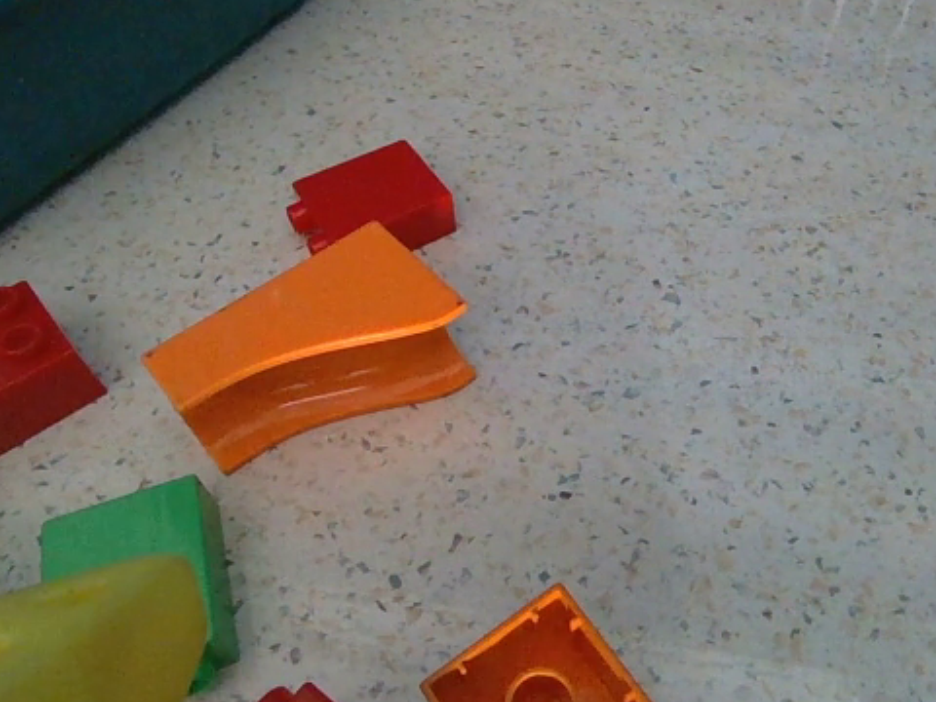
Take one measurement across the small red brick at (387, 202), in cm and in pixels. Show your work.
True size ~ 4.5 cm
Edges: (301, 236), (441, 181)
Size in the image = sqrt((441 - 301)**2 + (236 - 181)**2) = 150 px
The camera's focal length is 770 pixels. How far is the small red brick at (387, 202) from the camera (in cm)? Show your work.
Depth = focal length * true size / size in the image = 770 * 4.5 / 150 = 23.1 cm
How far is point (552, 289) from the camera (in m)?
0.22
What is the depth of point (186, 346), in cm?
17.1
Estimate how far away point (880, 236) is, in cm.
24.1
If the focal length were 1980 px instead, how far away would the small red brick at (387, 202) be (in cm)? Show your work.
Depth = focal length * true size / size in the image = 1980 * 4.5 / 150 = 59.4 cm
